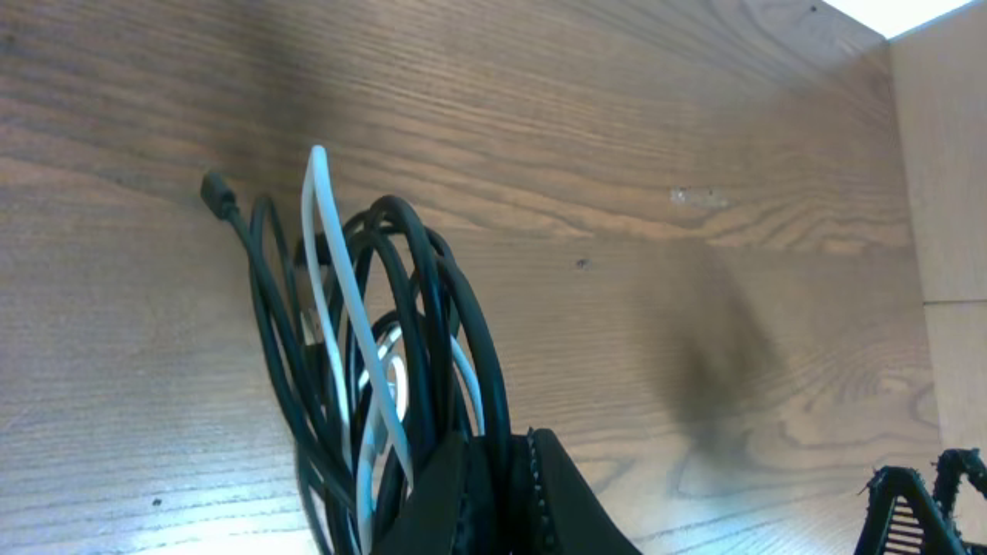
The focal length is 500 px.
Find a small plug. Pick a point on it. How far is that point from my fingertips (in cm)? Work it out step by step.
Where the fingertips would meet: pixel (491, 455), depth ≈ 9.5 cm
Small plug: pixel (218, 195), depth ≈ 26.6 cm
Ahead = object depth - fingertip depth = 26.6 - 9.5 = 17.1 cm
Right of the fingertips ≈ -14.8 cm
Down from the fingertips ≈ -7.8 cm
Distance = √(ahead² + right² + down²) = √(17.1² + (-14.8)² + (-7.8)²) = 23.9 cm
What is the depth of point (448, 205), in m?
0.34
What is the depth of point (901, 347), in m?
0.68
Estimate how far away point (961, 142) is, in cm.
70.0
